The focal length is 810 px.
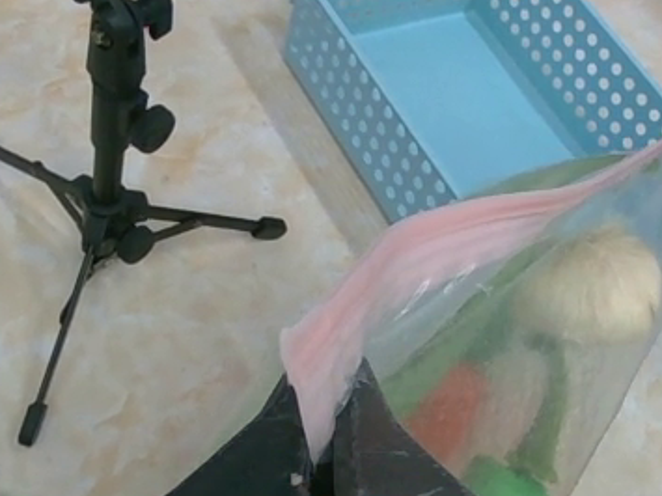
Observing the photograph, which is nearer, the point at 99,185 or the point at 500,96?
the point at 99,185

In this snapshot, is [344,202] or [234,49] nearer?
[344,202]

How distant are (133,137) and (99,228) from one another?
0.08 metres

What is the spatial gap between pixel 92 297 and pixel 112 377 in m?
0.05

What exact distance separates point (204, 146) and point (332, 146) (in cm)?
9.1

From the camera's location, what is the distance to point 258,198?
53.0cm

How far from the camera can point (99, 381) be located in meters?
0.44

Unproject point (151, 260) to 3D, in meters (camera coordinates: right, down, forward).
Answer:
(-0.108, 0.007, 0.485)

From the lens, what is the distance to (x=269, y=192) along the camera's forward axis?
0.54 m

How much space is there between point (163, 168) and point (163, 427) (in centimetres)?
17.4

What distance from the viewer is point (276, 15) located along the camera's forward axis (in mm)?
625

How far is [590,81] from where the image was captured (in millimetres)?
612

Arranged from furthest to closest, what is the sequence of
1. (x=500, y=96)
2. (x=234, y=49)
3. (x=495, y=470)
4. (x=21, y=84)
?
(x=500, y=96)
(x=234, y=49)
(x=21, y=84)
(x=495, y=470)

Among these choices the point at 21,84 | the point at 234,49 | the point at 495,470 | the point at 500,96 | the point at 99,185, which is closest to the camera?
the point at 495,470

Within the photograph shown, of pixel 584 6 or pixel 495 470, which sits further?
pixel 584 6

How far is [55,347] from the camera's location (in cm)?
41.0

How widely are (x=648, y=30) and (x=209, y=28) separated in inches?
16.44

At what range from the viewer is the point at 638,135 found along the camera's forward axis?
59.0 cm

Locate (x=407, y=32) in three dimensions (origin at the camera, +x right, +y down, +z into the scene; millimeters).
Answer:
(61, -173, 654)

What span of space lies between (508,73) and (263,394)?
1.159 ft

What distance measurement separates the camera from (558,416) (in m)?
0.23

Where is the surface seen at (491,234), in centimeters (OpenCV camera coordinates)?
(3.6, -0.3, 18.3)

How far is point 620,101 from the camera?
597mm
